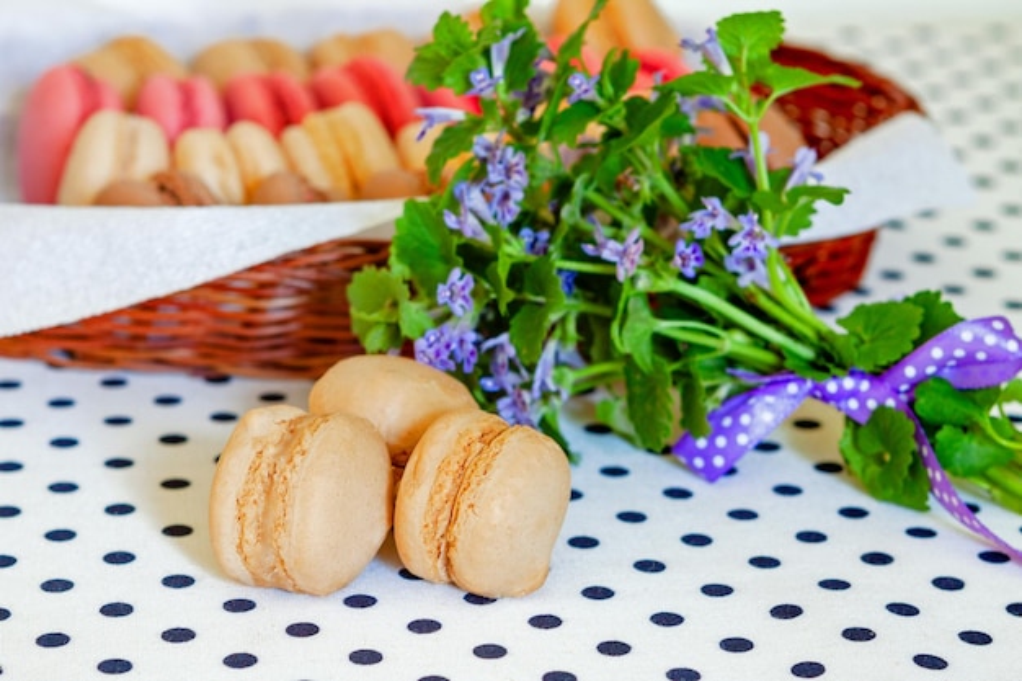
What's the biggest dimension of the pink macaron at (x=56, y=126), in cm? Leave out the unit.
4.3
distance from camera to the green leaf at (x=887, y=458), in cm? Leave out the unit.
60.9
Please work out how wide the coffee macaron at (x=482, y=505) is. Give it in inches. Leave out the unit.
1.6
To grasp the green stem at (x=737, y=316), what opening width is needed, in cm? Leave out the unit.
0.3
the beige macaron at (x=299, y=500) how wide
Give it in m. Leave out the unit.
0.046
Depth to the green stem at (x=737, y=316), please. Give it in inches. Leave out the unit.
23.6
